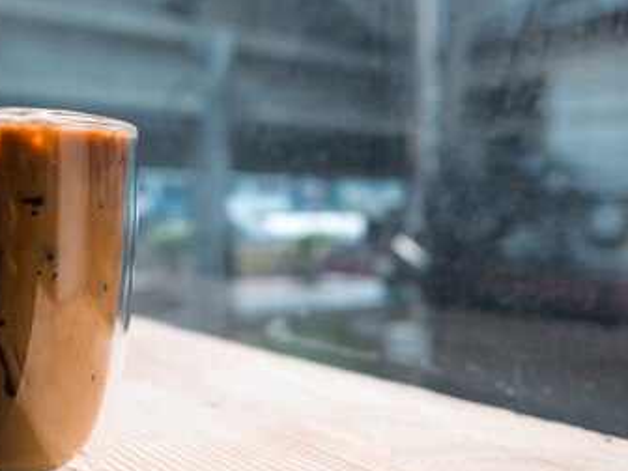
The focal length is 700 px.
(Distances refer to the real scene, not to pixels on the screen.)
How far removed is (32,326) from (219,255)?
3.25 feet

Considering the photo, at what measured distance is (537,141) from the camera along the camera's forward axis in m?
0.71

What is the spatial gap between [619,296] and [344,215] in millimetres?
426

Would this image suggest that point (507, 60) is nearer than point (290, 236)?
Yes

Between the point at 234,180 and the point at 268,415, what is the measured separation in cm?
69

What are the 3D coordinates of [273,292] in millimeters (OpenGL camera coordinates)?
(-65, -90, -1104)

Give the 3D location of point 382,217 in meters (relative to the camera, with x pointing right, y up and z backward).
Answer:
(0.09, 0.02, -0.93)

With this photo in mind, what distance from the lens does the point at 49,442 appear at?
36cm

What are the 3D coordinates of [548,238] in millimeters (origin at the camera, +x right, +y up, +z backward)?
(226, -3, -701)

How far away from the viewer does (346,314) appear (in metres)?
0.94

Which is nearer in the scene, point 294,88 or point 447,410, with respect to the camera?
point 447,410

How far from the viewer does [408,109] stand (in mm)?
859

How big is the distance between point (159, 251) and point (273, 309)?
49 cm

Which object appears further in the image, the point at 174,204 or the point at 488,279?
the point at 174,204

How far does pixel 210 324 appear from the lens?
104 cm

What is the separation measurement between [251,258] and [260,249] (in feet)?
0.11

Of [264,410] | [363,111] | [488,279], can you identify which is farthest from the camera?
[363,111]

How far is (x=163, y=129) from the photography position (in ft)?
4.41

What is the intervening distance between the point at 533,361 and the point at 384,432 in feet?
0.68

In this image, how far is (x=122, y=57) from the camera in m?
1.51

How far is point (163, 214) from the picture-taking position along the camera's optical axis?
143 cm

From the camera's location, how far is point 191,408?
0.55 m

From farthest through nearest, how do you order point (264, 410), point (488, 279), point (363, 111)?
point (363, 111), point (488, 279), point (264, 410)
